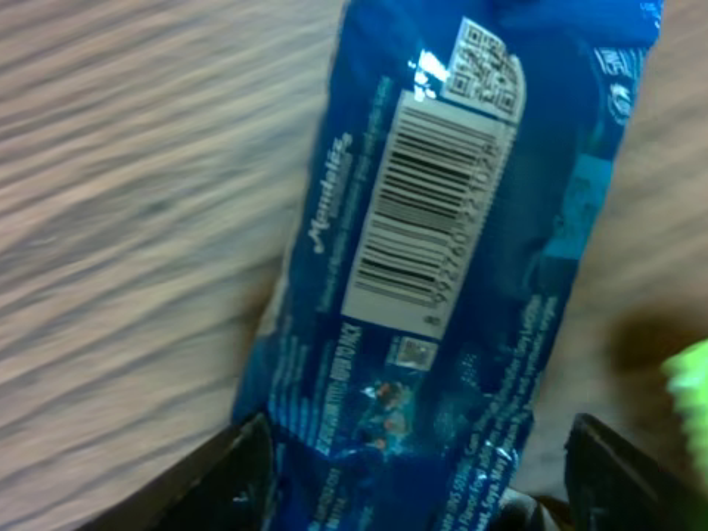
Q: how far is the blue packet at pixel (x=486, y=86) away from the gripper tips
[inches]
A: 2.6
